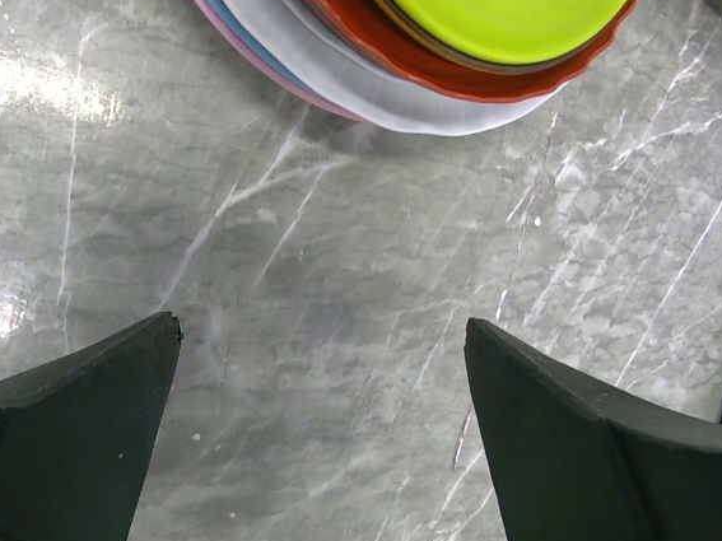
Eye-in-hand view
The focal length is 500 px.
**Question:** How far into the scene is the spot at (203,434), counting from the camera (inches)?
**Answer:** 8.3 in

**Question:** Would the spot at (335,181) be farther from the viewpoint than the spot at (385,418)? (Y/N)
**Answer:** N

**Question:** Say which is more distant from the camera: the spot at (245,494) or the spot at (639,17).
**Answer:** The spot at (639,17)

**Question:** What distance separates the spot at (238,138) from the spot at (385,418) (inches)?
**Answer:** 6.1 in

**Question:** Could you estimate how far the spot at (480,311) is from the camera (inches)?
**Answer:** 10.8 in

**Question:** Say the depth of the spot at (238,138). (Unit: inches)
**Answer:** 7.8 in

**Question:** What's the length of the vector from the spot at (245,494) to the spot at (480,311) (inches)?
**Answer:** 6.0 in

